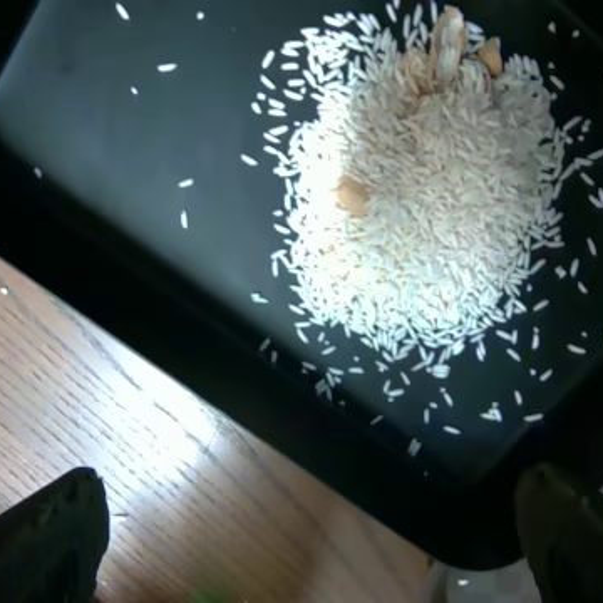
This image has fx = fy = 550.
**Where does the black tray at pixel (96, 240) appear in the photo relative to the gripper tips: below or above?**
above

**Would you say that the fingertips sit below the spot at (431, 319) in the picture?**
yes

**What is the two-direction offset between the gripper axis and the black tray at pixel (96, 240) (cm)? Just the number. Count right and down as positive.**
(-8.3, 0.0)

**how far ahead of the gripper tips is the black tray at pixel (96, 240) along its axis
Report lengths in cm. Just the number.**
13.2

